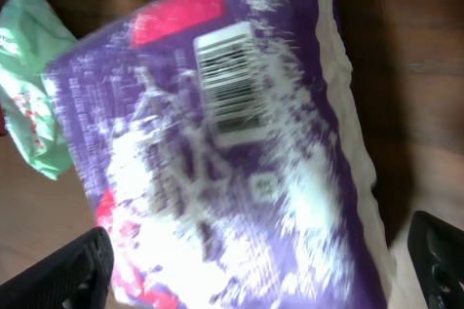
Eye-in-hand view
To center the bag at (205, 107) on the tool axis, the gripper moves 13 mm to the left and 39 mm up.
Centering the claw on the mint-green packet at (29, 36) means moving it 117 mm to the left and 48 mm up.
To be level with the mint-green packet at (29, 36), the gripper must still advance 98 mm.
